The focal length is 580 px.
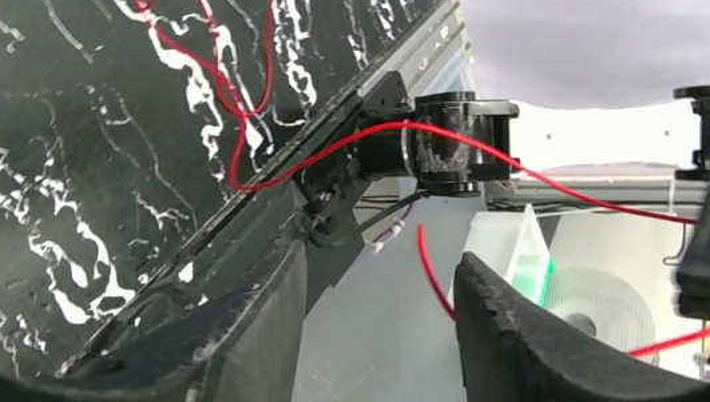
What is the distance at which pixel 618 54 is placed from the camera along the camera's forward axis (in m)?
0.680

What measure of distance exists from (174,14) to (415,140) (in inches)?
8.61

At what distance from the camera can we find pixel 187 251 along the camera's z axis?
39.8 cm

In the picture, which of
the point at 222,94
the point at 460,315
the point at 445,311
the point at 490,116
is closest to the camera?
the point at 460,315

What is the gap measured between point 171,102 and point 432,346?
17.80 inches

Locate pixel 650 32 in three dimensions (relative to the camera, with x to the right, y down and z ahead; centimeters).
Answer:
(34.5, -19.6, 64.7)

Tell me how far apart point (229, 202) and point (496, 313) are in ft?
1.157

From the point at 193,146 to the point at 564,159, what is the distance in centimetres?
29.5

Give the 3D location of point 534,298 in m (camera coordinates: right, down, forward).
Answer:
(0.248, 0.134, 0.789)

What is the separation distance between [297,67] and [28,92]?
0.224m

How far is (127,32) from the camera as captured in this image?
35.7 cm

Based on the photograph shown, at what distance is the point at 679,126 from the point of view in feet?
1.617

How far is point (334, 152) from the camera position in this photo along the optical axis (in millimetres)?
519

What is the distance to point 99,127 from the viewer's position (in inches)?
13.53

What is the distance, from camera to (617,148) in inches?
18.96

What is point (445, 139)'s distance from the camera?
466 millimetres

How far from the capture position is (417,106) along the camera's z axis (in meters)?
0.487

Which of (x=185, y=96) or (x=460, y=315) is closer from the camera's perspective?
(x=460, y=315)

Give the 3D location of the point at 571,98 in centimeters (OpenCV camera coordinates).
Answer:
(28.8, -13.6, 74.7)

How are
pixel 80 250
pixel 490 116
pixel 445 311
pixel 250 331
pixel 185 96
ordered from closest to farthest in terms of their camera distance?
pixel 250 331 < pixel 80 250 < pixel 185 96 < pixel 490 116 < pixel 445 311

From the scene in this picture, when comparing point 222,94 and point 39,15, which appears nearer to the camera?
point 39,15

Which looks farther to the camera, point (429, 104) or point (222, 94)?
point (429, 104)

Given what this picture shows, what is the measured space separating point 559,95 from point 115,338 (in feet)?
2.018
